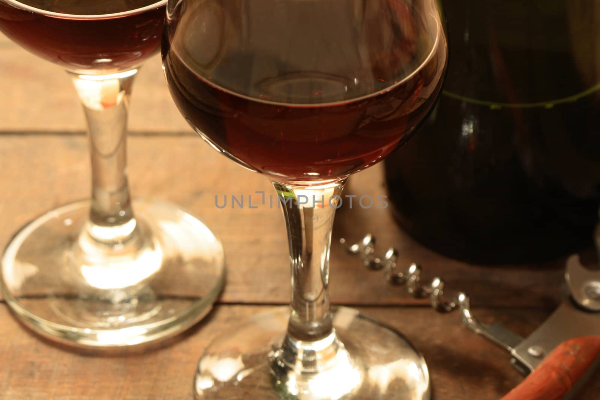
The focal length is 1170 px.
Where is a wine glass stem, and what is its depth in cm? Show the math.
Pixel: (108, 153)
Endpoints: (103, 75), (113, 243)
Apparent size = sqrt((113 - 103)**2 + (243 - 75)**2) = 168 px
True size ~ 4.8 cm
Depth = focal length * true size / apparent size = 1170 * 4.8 / 168 = 33.4 cm
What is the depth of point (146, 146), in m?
0.398
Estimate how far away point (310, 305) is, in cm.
30.7
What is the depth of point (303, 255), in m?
0.297
